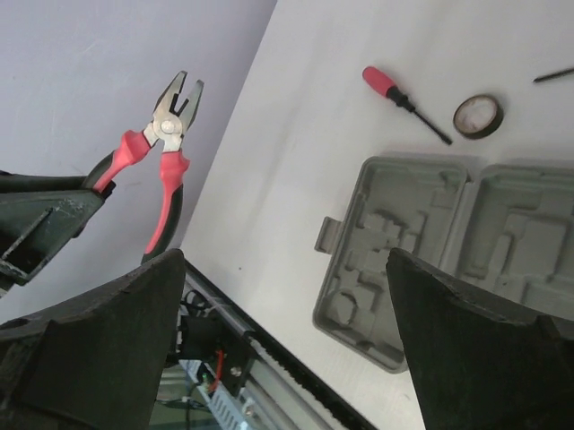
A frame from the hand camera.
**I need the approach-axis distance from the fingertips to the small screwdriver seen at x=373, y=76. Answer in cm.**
Approximately 32 cm.

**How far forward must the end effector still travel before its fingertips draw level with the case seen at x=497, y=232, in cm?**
Approximately 9 cm.

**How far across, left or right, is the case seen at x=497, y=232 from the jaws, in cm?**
18 cm right.

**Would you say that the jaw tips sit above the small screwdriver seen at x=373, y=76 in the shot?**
No.

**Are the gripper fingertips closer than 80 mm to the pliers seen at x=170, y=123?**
No.

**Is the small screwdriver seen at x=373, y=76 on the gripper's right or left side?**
Right.

